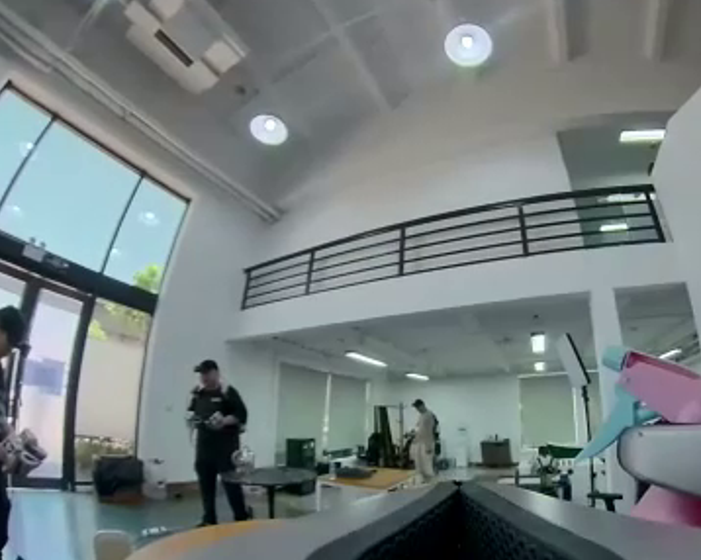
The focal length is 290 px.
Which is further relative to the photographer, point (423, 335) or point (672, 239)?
point (423, 335)

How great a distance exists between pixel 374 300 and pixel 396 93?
332.1 cm

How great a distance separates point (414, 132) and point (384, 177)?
30.03 inches

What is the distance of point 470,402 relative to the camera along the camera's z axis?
6.151 meters

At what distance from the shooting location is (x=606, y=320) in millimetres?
1773

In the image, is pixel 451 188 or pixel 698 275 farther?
pixel 451 188

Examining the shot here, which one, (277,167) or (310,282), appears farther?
(277,167)

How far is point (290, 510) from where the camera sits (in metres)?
3.298

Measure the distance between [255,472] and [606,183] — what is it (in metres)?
5.534

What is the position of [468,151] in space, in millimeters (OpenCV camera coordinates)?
(1401, -1705, 3531)

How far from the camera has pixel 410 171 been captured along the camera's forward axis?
155.72 inches

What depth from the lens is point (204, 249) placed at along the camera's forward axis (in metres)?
4.613

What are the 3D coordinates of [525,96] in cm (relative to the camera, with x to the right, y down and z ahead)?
(203.9, -251.9, 319.4)

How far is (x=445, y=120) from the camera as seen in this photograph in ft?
12.461

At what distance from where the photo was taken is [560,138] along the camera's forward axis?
3.233 meters

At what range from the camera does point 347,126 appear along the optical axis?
189.65 inches

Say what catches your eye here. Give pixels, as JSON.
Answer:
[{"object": "spray bottle", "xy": [688, 394]}]

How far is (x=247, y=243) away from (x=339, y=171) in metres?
1.912
